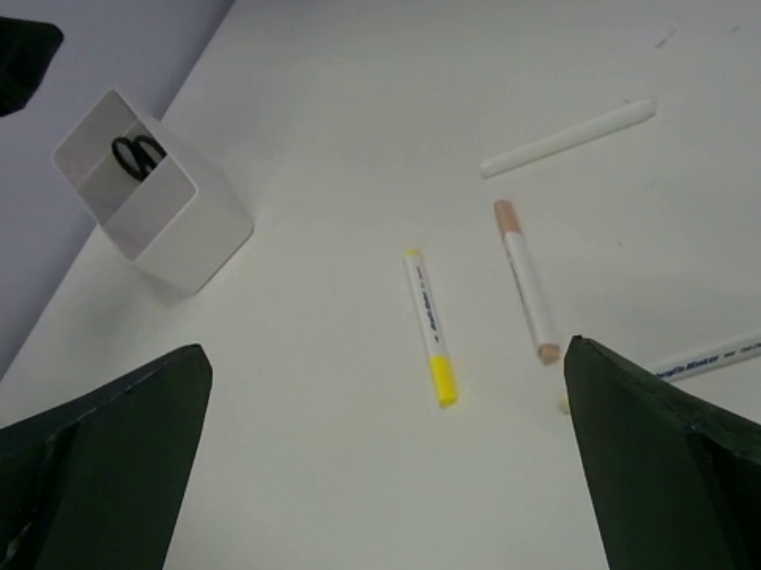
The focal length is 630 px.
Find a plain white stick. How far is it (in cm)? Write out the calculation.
Pixel: (634, 112)
Edge pixels: (480, 170), (655, 106)
Size in pixels = √((655 − 480)² + (170 − 106)²) = 186 px
Actual size ≈ 12.2 cm
Depth = focal length × actual size / size in pixels = 630 × 12.2 / 186 = 41.3 cm
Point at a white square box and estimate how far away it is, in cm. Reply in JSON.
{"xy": [175, 222], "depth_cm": 53.2}
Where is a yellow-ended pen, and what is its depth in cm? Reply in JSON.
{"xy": [441, 370], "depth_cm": 39.0}
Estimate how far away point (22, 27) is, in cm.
42.6
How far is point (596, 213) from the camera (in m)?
0.385
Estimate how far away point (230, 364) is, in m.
0.514
